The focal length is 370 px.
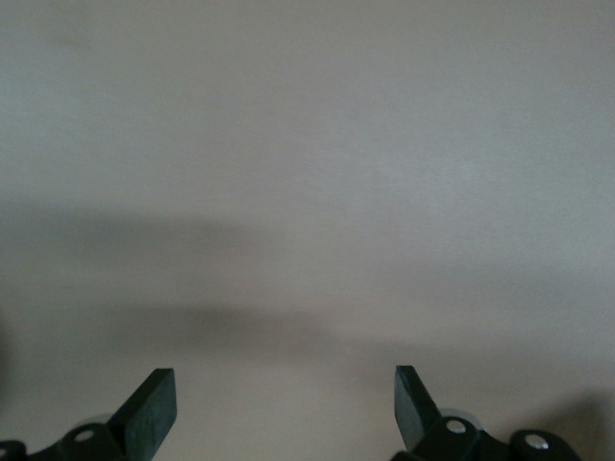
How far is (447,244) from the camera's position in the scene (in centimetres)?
27.8

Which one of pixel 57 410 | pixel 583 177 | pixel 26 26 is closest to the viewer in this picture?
pixel 26 26

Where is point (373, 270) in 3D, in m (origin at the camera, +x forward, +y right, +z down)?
(0.275, 0.046, 0.026)

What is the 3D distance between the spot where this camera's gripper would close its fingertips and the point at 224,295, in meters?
0.114

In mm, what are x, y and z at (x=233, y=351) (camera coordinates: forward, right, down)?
(271, -56, 86)

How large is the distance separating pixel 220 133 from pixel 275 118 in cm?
3.8

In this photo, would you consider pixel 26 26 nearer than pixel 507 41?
Yes

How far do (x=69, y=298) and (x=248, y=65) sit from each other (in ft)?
0.655

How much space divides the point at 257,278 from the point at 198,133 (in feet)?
0.352

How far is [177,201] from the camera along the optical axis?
0.831ft

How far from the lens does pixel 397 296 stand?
27.9cm

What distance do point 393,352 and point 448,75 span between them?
20.8 cm

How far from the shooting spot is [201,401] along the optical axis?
0.272 m

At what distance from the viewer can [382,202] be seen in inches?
10.59

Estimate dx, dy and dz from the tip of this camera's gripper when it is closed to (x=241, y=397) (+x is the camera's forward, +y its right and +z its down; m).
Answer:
(0.111, -0.041, 0.059)

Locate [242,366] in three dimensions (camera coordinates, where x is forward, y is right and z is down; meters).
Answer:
(0.273, -0.050, 0.097)

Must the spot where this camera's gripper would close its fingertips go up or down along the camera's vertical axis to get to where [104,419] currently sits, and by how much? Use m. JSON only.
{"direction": "down", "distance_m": 0.069}

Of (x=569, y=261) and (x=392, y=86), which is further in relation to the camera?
(x=569, y=261)

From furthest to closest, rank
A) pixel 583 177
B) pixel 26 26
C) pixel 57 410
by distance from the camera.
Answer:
pixel 583 177
pixel 57 410
pixel 26 26

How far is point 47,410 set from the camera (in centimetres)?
26.1

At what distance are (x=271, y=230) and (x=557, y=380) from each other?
0.265 m

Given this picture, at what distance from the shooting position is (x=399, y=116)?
263 mm

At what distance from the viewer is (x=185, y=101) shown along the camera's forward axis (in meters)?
0.246

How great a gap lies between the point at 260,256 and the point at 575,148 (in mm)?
250

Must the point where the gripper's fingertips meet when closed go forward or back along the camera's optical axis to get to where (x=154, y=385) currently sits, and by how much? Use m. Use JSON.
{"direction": "back", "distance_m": 0.031}

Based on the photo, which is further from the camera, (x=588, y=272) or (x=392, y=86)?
(x=588, y=272)

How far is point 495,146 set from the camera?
273mm
